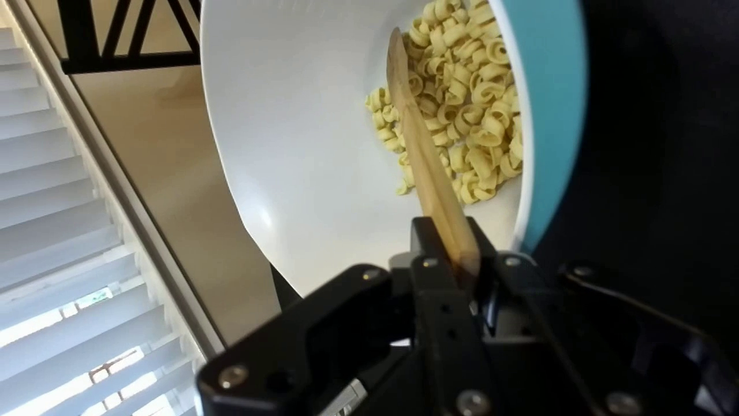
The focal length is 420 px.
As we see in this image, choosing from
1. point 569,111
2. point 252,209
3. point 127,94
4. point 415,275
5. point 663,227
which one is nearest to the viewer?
point 415,275

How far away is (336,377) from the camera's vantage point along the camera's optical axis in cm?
10.8

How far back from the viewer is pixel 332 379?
0.105m

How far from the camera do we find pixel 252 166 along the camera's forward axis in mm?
386

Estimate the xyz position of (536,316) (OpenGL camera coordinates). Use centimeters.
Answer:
(3.7, -2.4, -9.5)

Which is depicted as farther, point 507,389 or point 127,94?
point 127,94

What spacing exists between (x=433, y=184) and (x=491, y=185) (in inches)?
7.20

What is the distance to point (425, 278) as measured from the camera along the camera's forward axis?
120 millimetres

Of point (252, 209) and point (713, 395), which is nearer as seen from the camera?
point (713, 395)

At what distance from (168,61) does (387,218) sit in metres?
0.786

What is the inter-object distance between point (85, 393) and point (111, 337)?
0.100 meters

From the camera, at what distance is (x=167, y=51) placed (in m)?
0.972

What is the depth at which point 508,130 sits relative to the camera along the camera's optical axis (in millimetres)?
317

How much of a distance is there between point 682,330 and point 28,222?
3.530 ft

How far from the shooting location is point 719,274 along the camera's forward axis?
0.900ft

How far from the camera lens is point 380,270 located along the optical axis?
0.402 ft

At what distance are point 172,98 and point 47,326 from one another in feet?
2.151

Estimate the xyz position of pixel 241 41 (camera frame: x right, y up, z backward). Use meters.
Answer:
(-0.105, 0.134, -0.339)

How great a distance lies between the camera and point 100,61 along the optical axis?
2.711 ft

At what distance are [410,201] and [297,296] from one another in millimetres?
391

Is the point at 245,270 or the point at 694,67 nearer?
the point at 694,67

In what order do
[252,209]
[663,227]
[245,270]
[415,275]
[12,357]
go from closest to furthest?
[415,275]
[663,227]
[252,209]
[12,357]
[245,270]

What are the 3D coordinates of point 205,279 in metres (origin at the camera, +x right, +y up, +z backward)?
(-0.356, -0.151, -0.904)
